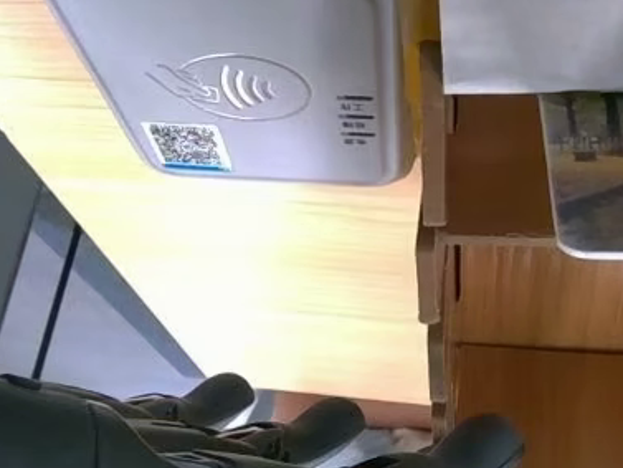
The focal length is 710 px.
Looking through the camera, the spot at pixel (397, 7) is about 5.8 inches away.
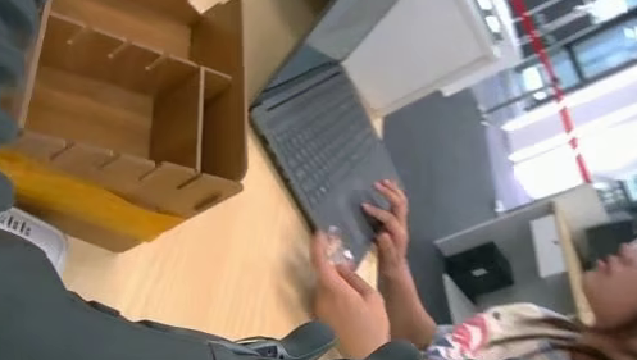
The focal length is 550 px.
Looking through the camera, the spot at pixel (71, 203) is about 14.6 inches away.
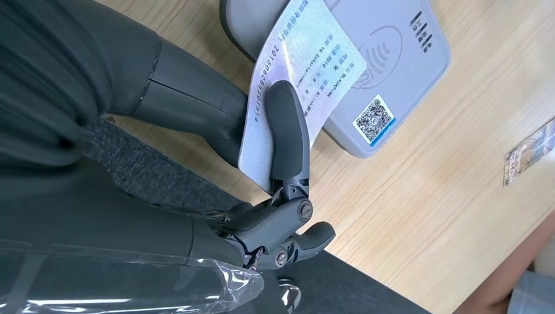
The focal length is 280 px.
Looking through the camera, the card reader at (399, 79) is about 6.1 inches away.
